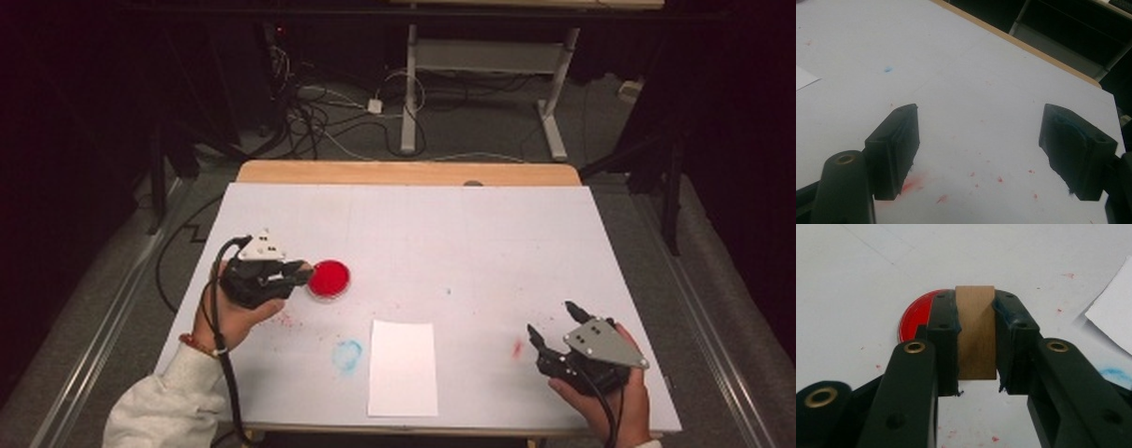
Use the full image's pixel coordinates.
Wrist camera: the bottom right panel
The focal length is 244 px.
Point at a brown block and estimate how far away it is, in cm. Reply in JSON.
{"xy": [975, 332], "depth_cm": 10.3}
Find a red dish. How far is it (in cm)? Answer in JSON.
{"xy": [916, 315], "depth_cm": 21.1}
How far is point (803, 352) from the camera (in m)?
0.21
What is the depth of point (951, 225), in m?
0.28
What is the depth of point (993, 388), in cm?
19.2
